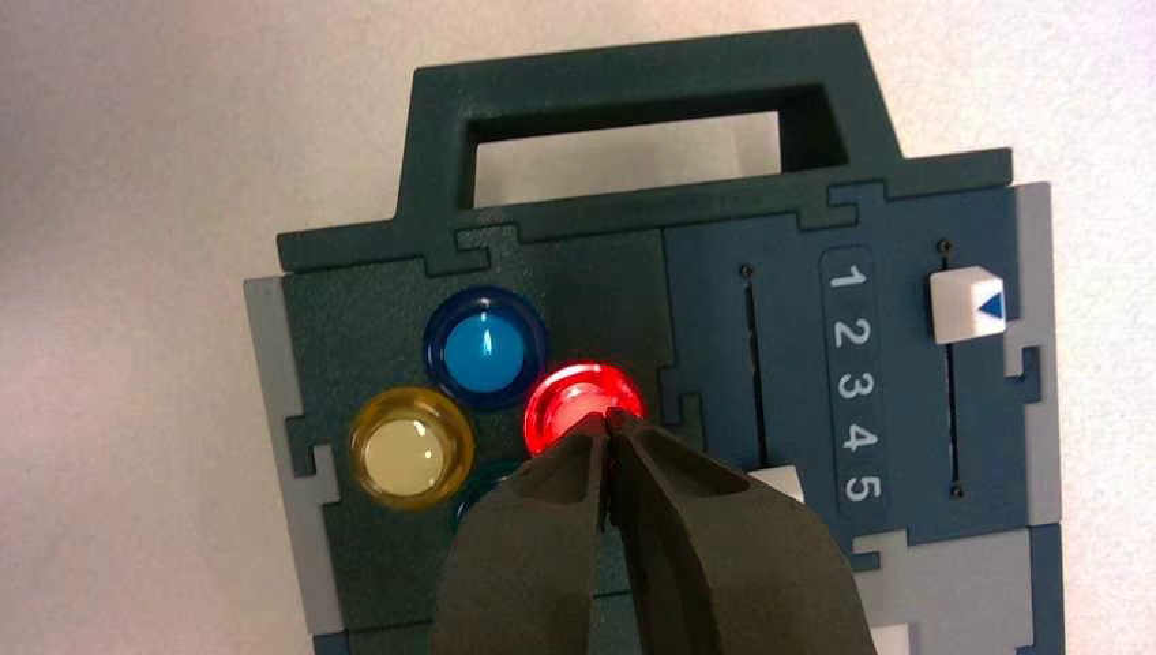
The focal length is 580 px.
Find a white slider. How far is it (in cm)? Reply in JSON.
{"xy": [969, 304], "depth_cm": 14.9}
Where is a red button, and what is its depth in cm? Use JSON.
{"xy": [566, 396], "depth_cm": 15.3}
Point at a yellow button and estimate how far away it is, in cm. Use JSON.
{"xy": [411, 442], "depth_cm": 14.9}
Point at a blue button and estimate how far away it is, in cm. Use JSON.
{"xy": [484, 348], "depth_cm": 14.7}
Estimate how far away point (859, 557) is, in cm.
16.9
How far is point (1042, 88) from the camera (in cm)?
24.6
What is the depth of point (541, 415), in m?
0.154
